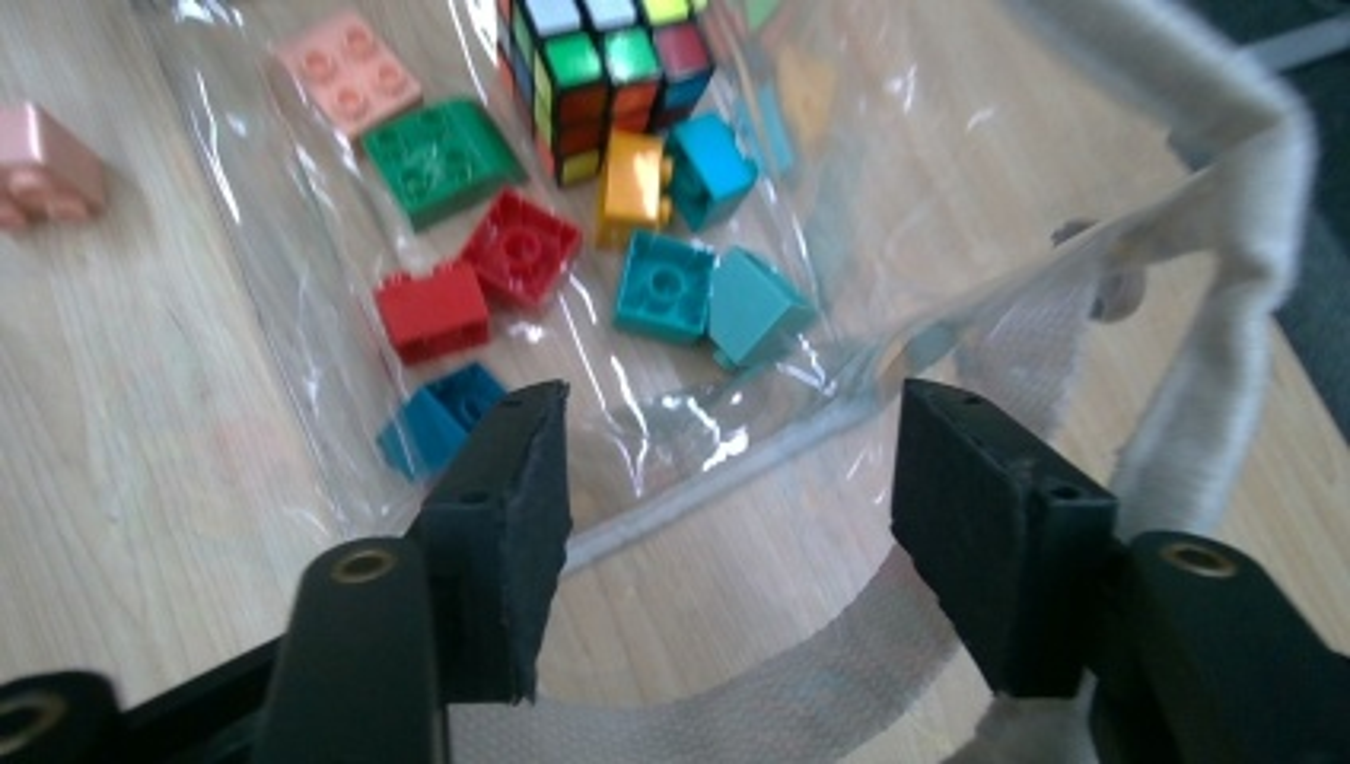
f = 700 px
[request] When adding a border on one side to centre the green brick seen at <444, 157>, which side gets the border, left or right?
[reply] left
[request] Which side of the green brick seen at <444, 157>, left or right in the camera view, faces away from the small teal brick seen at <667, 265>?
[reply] left
